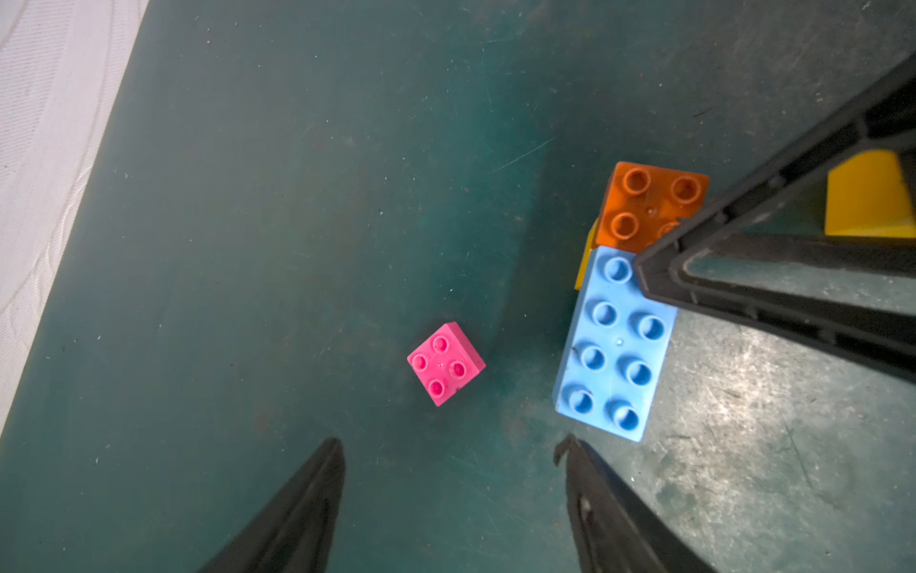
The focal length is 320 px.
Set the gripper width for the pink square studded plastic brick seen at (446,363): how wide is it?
3.4 cm.
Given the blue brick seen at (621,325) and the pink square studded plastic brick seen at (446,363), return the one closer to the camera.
The blue brick.
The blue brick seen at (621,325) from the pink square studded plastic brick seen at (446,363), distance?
9.3 cm.
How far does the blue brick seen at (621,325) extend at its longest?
5.3 cm.
